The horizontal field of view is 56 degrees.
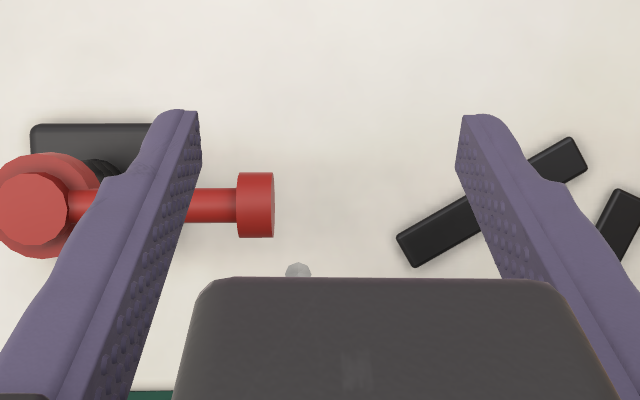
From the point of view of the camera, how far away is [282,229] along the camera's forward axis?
363 millimetres

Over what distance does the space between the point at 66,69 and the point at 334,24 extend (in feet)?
0.515

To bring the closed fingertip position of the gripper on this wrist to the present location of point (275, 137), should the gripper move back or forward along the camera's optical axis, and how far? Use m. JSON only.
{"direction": "forward", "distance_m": 0.189}

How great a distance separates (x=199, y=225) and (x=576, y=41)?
0.809ft

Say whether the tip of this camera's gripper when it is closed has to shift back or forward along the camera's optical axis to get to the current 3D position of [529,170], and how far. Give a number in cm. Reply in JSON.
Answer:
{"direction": "back", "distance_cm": 3.2}

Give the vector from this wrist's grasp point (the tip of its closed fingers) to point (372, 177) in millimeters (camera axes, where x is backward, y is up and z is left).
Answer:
(-193, -3, -29)

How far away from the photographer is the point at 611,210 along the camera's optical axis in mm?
359

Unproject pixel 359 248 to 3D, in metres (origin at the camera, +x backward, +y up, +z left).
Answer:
(-0.365, -0.029, -0.024)

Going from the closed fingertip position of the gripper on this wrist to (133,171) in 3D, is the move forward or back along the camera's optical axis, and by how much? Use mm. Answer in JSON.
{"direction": "back", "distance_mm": 37}

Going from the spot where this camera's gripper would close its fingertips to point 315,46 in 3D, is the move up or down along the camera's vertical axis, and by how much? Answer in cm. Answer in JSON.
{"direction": "up", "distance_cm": 7.2}

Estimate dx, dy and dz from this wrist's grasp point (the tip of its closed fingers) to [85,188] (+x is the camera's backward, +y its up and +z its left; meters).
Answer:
(-0.104, -0.012, 0.108)

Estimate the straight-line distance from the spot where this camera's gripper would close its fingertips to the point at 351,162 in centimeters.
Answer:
19.2

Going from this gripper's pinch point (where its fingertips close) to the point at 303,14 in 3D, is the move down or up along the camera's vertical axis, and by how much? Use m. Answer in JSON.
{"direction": "up", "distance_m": 0.090}

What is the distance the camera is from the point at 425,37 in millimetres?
351

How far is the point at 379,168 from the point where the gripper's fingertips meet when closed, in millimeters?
195

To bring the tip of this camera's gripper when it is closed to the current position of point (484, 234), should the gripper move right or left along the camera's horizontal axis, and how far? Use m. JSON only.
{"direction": "right", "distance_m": 0.036}

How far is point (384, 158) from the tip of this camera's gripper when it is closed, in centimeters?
19.5

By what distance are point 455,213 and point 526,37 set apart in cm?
11.0

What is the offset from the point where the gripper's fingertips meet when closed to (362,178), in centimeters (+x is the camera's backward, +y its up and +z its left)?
(-19.2, -0.4, -2.3)

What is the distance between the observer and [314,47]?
351 mm
